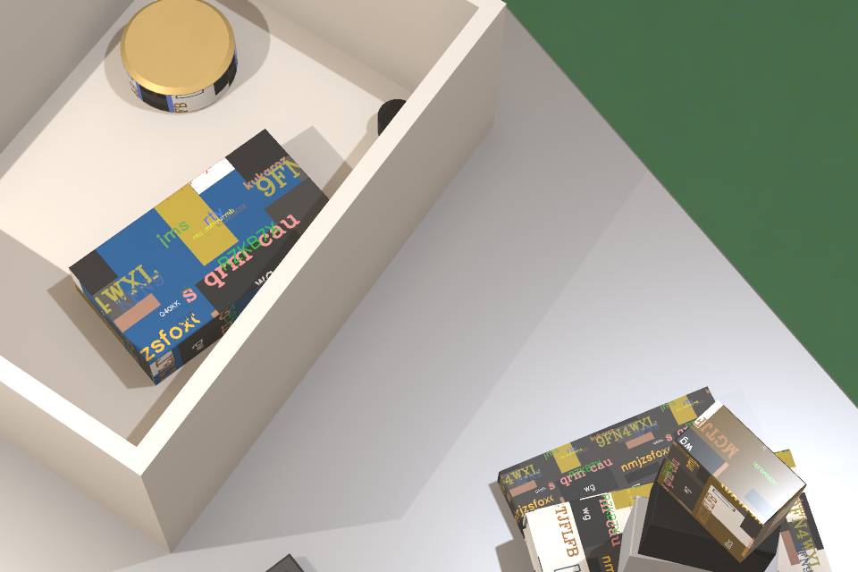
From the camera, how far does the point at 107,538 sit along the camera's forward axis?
4.218 feet

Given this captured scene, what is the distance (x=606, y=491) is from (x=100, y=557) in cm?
34.6

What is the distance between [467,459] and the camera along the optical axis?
1313 mm

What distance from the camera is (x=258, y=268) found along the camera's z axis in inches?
52.03

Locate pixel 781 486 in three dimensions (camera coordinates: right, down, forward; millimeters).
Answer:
(191, 109, 1023)

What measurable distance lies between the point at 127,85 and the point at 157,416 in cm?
26.7

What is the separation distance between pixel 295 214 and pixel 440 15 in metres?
0.173

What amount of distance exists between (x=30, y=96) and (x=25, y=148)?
0.131ft

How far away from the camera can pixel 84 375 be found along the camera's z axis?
1330 millimetres

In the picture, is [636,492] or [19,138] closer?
[636,492]

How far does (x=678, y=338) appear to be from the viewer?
1.353m

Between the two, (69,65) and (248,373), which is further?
(69,65)

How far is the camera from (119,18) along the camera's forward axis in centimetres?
144.8

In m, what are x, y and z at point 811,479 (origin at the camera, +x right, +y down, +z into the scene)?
(0.266, 0.134, 1.312)

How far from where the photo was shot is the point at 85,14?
139.6 cm

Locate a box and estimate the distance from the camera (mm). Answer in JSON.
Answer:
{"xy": [729, 481], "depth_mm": 1024}

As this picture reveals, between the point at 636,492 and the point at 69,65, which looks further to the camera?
the point at 69,65

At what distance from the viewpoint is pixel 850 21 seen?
240.6 cm
